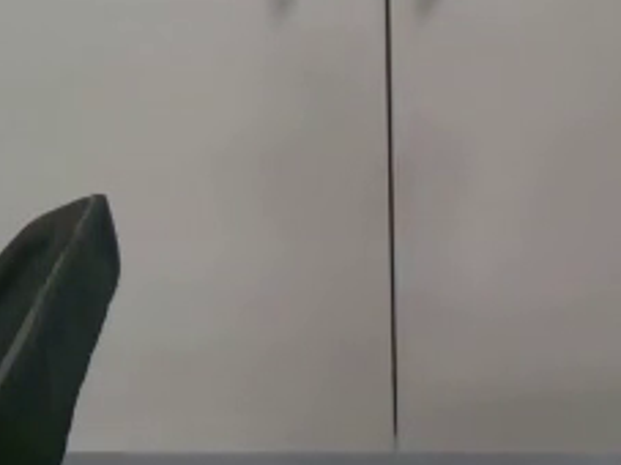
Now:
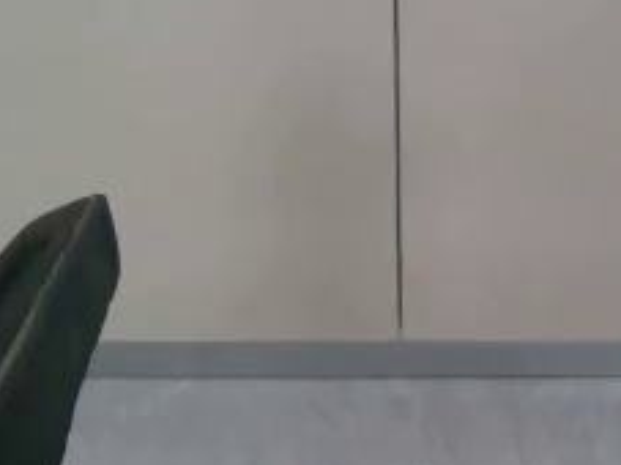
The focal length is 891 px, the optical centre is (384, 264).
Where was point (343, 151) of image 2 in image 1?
[329, 257]
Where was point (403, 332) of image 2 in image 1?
[400, 443]
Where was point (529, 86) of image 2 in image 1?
[549, 187]
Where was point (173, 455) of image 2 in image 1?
out of view
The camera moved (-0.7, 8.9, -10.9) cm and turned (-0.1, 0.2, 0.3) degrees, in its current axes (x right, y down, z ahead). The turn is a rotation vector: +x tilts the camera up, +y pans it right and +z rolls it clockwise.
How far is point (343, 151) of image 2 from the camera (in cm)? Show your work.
In image 1: (329, 257)
Lens distortion: small
With the camera's turn undone = (329, 257) rotated by (0.1, -0.2, -0.3) degrees = (326, 256)
Shift in y = 256 - 151 = 105 px
Pixels from centre = 256 - 264 = -8 px
Depth = (focal length * move down - pixels from centre * move ahead) / shift = (891 * 8.9 - (-8) * (-10.9)) / 105 = (7929.9 - 87.2) / 105 = 7842.7 / 105 = 74.7 cm
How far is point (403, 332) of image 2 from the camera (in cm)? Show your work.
In image 1: (400, 443)
Lens distortion: small
With the camera's turn undone = (400, 443) rotated by (0.1, -0.2, -0.3) degrees = (398, 441)
Shift in y = 441 - 332 = 109 px
Pixels from centre = 441 - 264 = 177 px
Depth = (focal length * move down - pixels from centre * move ahead) / shift = (891 * 8.9 - 177 * (-10.9)) / 109 = (7929.9 - (-1929.3)) / 109 = 9859.2 / 109 = 90.5 cm
